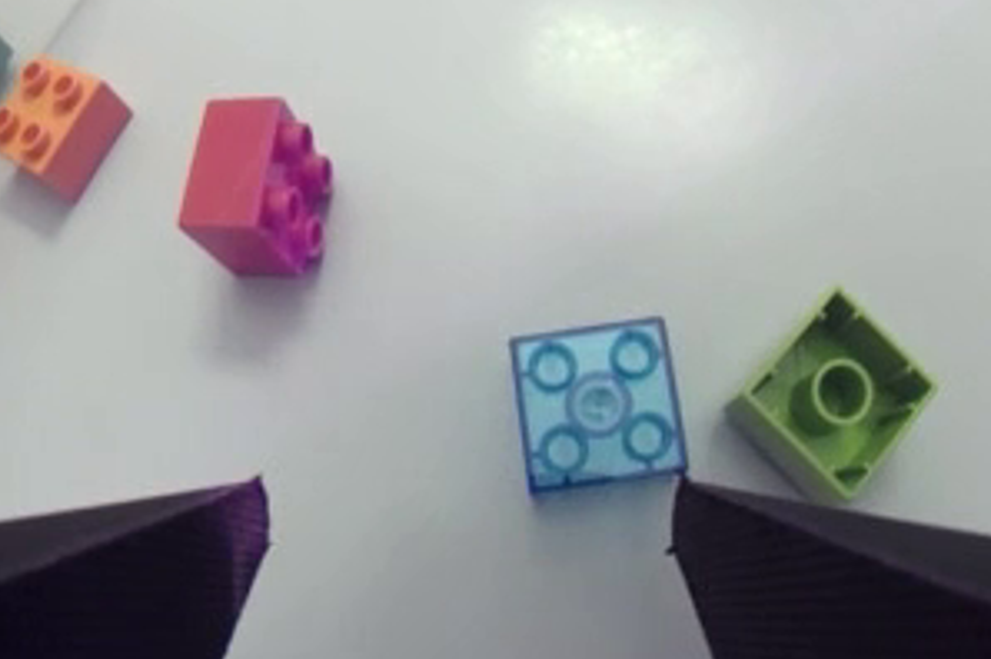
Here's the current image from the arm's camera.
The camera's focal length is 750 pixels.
The blue brick near 596,404 is roughly 31 mm across.
The z-distance from the camera to the blue brick near 596,404 is 144 mm.
Measured in 3D, the distance from the blue brick near 596,404 to the green brick near 833,394 is 50 mm.
